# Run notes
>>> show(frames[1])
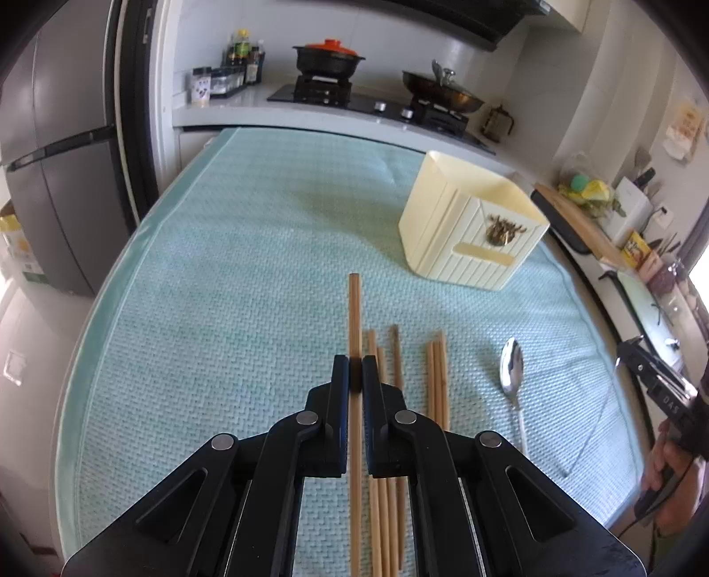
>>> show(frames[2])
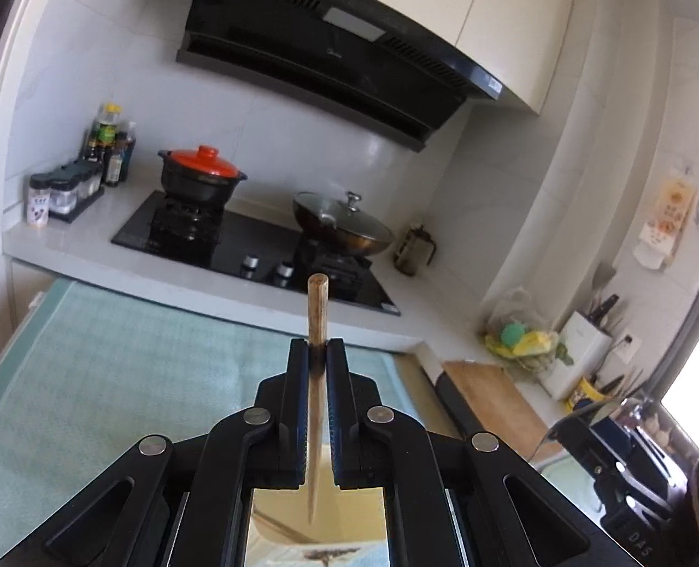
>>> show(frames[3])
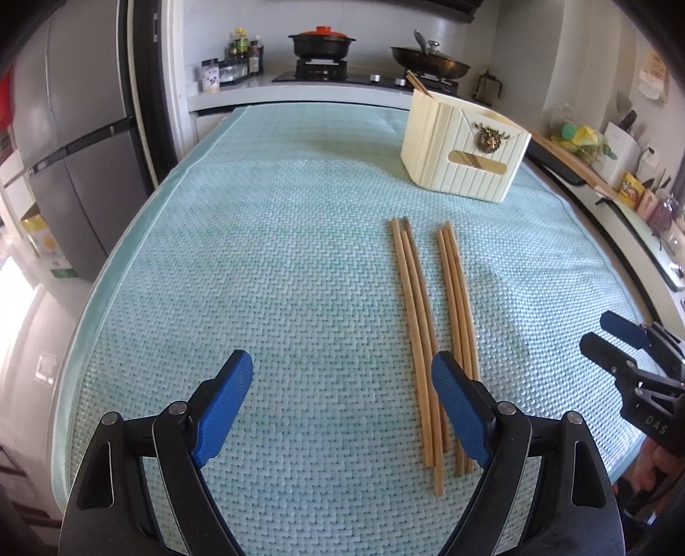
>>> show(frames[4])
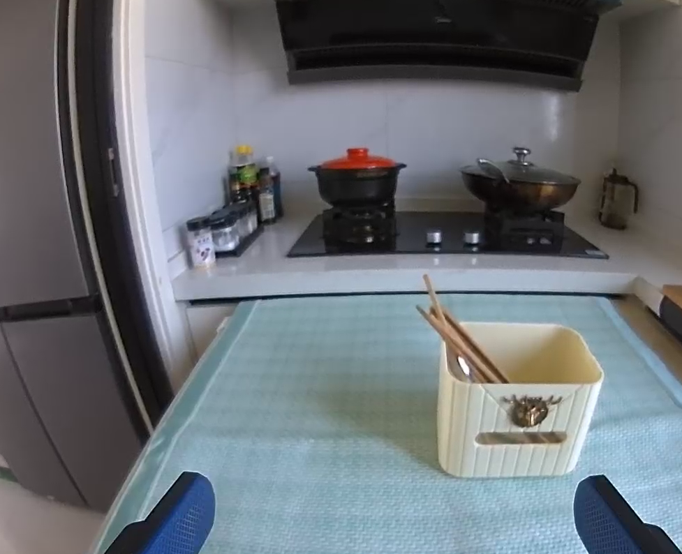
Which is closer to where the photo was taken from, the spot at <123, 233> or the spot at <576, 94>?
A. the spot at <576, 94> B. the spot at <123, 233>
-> B. the spot at <123, 233>
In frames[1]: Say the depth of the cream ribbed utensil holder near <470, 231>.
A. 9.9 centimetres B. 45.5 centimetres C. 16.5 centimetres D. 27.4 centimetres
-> D. 27.4 centimetres
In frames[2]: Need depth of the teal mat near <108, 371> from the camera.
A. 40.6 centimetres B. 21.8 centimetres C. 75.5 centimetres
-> A. 40.6 centimetres
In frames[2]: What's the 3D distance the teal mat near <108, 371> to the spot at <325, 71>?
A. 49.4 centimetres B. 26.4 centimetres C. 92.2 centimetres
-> C. 92.2 centimetres
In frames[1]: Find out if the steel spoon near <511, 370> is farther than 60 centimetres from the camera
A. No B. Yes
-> A. No
